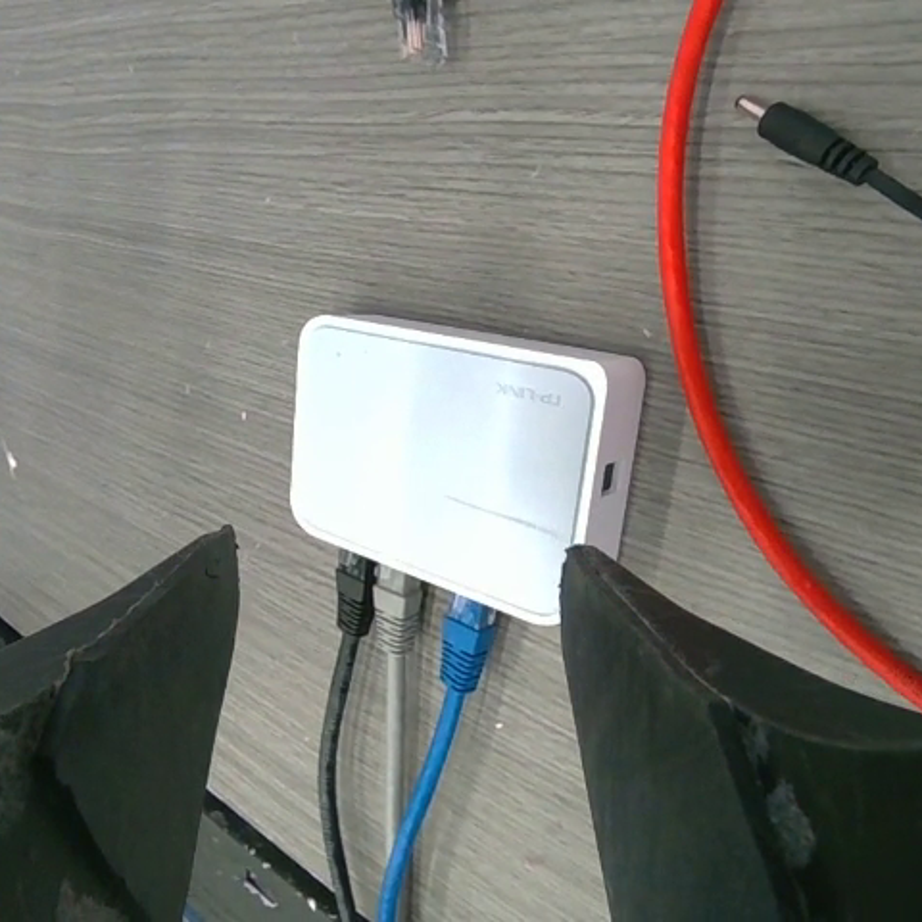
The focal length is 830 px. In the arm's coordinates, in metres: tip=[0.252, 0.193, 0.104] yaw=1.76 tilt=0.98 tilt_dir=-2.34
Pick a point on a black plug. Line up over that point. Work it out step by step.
Black plug: pixel (354, 592)
Where the gripper would land: (579, 505)
Gap right in the picture: about -0.084 m
Gap up in the picture: about -0.040 m
Picture right, in the arm's axes = (cos(yaw), sin(yaw)) = (cos(1.76), sin(1.76)) = (-0.188, 0.982)
Picture up, in the arm's axes = (-sin(yaw), cos(yaw)) = (-0.982, -0.188)
Move = gap right * picture right + gap up * picture up = -0.084 * (-0.188, 0.982) + (-0.040) * (-0.982, -0.188) = (0.055, -0.075) m
Target = tip + move = (0.252, 0.193) + (0.055, -0.075) = (0.307, 0.118) m
Length of the move = sqrt(0.055^2 + (-0.075)^2) = 0.093 m
Already lined up (within 0.02 m)? 0.093 >= 0.02, so no
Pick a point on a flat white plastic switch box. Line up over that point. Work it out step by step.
Flat white plastic switch box: pixel (450, 461)
Where the gripper would land: (579, 505)
Gap right in the picture: about -0.038 m
Gap up in the picture: about 0.007 m
Picture right, in the arm's axes = (cos(yaw), sin(yaw)) = (cos(1.76), sin(1.76)) = (-0.188, 0.982)
Picture up, in the arm's axes = (-sin(yaw), cos(yaw)) = (-0.982, -0.188)
Move = gap right * picture right + gap up * picture up = -0.038 * (-0.188, 0.982) + 0.007 * (-0.982, -0.188) = (0.000, -0.039) m
Target = tip + move = (0.252, 0.193) + (0.000, -0.039) = (0.252, 0.154) m
Length of the move = sqrt(0.000^2 + (-0.039)^2) = 0.039 m
Already lined up (within 0.02 m)? 0.039 >= 0.02, so no
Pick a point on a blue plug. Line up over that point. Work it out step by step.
Blue plug: pixel (465, 638)
Where the gripper would land: (579, 505)
Gap right in the picture: about -0.039 m
Gap up in the picture: about -0.044 m
Picture right, in the arm's axes = (cos(yaw), sin(yaw)) = (cos(1.76), sin(1.76)) = (-0.188, 0.982)
Picture up, in the arm's axes = (-sin(yaw), cos(yaw)) = (-0.982, -0.188)
Move = gap right * picture right + gap up * picture up = -0.039 * (-0.188, 0.982) + (-0.044) * (-0.982, -0.188) = (0.051, -0.030) m
Target = tip + move = (0.252, 0.193) + (0.051, -0.030) = (0.303, 0.163) m
Length of the move = sqrt(0.051^2 + (-0.030)^2) = 0.059 m
Already lined up (within 0.02 m)? 0.059 >= 0.02, so no
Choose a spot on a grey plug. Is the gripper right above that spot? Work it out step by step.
Grey plug: pixel (402, 606)
Where the gripper would land: (579, 505)
Gap right in the picture: about -0.064 m
Gap up in the picture: about -0.040 m
Picture right, in the arm's axes = (cos(yaw), sin(yaw)) = (cos(1.76), sin(1.76)) = (-0.188, 0.982)
Picture up, in the arm's axes = (-sin(yaw), cos(yaw)) = (-0.982, -0.188)
Move = gap right * picture right + gap up * picture up = -0.064 * (-0.188, 0.982) + (-0.040) * (-0.982, -0.188) = (0.051, -0.055) m
Target = tip + move = (0.252, 0.193) + (0.051, -0.055) = (0.303, 0.138) m
Length of the move = sqrt(0.051^2 + (-0.055)^2) = 0.075 m
Lined up (within 0.02 m)? 0.075 >= 0.02, so no
